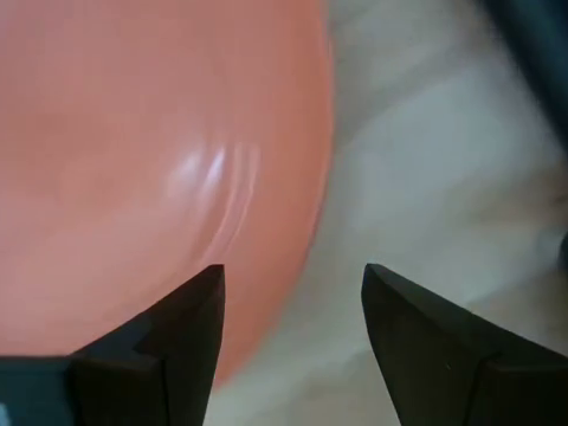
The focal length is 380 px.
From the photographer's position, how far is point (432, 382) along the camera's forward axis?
7.1cm

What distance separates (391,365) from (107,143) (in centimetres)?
13.9

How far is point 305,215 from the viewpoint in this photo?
0.155m

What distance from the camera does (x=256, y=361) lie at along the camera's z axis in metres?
0.159

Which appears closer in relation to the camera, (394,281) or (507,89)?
(394,281)

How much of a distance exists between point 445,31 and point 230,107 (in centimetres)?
8.6

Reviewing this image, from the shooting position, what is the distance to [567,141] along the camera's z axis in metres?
0.139

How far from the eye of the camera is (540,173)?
0.147m

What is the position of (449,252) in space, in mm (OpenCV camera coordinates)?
(63, 15, 151)

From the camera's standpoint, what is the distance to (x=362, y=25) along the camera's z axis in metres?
0.150

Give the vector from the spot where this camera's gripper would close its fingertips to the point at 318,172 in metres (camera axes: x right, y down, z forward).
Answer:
(0.011, -0.035, 0.044)

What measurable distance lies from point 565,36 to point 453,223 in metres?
0.070

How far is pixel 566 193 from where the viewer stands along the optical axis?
0.482 ft

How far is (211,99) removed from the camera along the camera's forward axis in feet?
0.511

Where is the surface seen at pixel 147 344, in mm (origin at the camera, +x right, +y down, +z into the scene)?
(-23, 22, 62)

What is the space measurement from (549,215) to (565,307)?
3.4 cm

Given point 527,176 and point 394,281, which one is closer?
point 394,281

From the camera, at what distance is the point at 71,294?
164 mm

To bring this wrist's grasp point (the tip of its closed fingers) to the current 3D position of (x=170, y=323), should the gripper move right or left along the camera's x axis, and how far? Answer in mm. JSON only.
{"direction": "left", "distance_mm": 24}

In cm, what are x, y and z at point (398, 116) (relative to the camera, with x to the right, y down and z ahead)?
(4.3, -3.7, 15.1)

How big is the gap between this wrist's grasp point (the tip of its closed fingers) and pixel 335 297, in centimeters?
5.1

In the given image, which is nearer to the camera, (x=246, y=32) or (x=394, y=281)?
(x=394, y=281)

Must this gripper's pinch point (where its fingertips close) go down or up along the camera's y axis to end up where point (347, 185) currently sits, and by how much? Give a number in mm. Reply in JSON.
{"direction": "up", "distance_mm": 30}

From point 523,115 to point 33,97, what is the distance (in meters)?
0.200

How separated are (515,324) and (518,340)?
9.8cm
